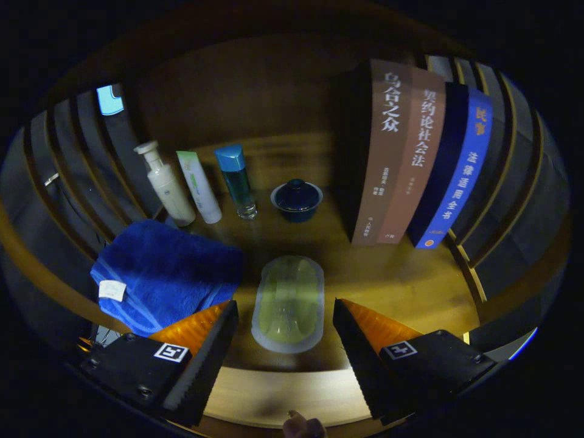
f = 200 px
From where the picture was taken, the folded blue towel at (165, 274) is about 179 mm away.
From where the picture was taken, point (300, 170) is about 364 mm away.
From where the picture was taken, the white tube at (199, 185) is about 275 mm away.
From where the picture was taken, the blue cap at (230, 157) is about 241 mm away.
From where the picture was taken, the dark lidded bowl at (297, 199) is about 280 mm away.
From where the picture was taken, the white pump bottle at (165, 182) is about 264 mm away.
